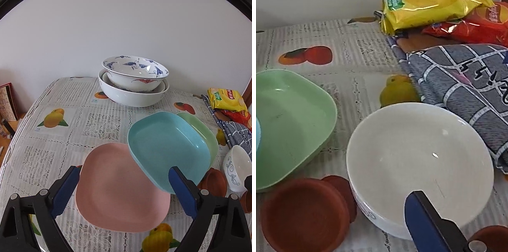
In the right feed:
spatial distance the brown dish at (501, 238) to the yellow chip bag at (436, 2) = 32.8cm.
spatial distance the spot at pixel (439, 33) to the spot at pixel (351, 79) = 18.7cm.
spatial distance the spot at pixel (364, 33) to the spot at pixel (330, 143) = 24.3cm.
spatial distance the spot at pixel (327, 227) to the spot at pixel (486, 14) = 41.1cm.
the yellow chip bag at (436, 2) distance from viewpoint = 36.1cm.
